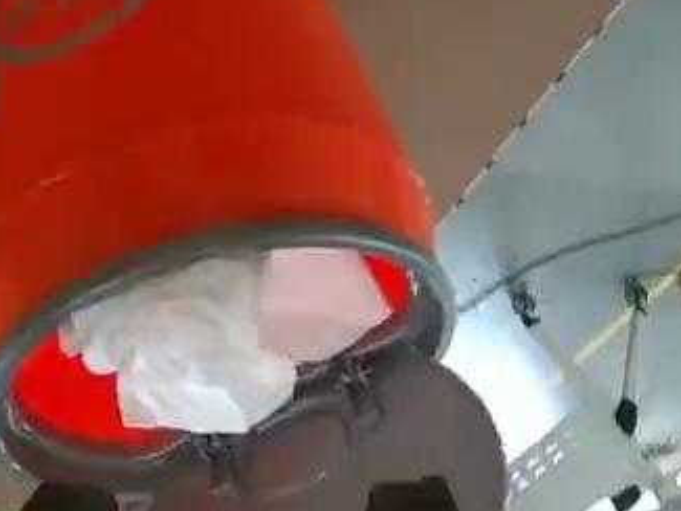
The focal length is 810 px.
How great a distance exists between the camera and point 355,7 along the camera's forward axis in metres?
0.43

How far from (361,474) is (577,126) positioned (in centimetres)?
164.8

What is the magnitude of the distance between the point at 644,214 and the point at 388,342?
6.740 feet

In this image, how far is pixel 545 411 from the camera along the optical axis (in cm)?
305.9

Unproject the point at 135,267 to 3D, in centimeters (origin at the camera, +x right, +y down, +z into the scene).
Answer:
(-5.4, 0.3, 21.0)

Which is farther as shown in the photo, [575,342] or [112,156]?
[575,342]

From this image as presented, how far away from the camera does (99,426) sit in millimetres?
304

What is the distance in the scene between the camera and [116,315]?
0.731ft

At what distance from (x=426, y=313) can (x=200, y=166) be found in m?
0.11

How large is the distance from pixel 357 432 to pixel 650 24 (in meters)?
1.56

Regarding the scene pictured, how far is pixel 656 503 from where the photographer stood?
2124 mm

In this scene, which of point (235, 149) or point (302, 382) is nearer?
point (235, 149)

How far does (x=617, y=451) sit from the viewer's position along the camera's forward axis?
2.16 metres

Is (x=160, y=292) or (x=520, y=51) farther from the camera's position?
(x=520, y=51)

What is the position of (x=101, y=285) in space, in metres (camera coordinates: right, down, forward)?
(-0.063, 0.008, 0.211)

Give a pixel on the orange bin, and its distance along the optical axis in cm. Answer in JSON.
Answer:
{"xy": [156, 97], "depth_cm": 23.4}

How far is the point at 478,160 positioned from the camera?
0.57 metres

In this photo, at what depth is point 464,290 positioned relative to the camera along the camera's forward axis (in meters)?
2.21
